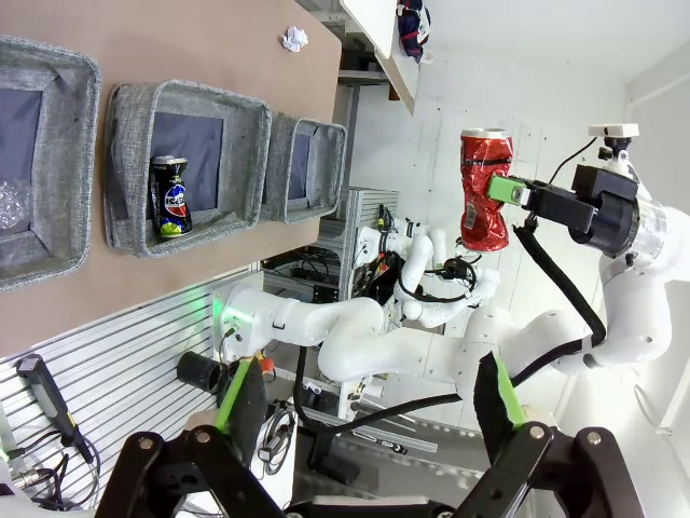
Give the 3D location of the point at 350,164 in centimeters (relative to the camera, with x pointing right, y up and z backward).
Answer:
(0.8, 97.0, -367.4)

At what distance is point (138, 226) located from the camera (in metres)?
0.415

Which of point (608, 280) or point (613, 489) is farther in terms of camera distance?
point (608, 280)

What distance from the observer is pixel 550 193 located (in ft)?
1.114

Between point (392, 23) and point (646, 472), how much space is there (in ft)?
8.571

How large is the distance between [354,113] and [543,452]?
381.6 cm

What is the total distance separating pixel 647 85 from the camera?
86.67 inches

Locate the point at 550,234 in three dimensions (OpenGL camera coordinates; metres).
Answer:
(1.765, 0.271, -3.127)

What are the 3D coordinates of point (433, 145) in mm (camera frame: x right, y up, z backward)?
(765, 1096, -3392)

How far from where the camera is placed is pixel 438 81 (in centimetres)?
326.9

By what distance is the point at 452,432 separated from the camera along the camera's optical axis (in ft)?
12.695

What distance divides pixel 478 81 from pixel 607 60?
1.216 m

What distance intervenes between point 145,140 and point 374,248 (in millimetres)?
1755

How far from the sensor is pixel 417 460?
344.1 cm

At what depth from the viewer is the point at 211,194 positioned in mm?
644

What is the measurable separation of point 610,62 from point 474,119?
1.365 meters

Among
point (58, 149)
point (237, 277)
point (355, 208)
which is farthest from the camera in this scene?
point (355, 208)

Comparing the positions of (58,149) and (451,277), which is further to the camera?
(451,277)

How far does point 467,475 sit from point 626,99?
150.71 inches

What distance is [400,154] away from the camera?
11.497ft

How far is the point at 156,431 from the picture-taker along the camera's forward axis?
0.791 meters

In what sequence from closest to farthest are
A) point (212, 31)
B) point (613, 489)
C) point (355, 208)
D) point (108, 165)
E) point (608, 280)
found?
point (613, 489)
point (108, 165)
point (608, 280)
point (212, 31)
point (355, 208)

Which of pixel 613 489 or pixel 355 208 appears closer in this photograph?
pixel 613 489
